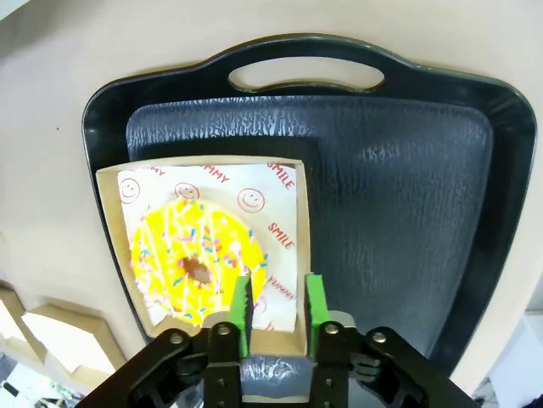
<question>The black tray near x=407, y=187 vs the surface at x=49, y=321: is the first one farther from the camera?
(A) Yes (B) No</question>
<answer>B</answer>
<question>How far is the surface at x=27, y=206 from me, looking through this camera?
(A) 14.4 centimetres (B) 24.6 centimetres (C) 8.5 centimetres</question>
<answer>B</answer>
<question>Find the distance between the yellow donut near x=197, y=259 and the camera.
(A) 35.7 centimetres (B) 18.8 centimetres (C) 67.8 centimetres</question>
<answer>B</answer>
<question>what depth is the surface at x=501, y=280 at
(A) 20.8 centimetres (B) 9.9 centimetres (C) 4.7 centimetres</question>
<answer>A</answer>
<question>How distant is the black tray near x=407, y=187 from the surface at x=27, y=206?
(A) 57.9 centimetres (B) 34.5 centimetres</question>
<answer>B</answer>
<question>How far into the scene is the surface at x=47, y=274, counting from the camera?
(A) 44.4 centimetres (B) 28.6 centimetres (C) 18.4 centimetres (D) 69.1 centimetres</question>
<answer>B</answer>
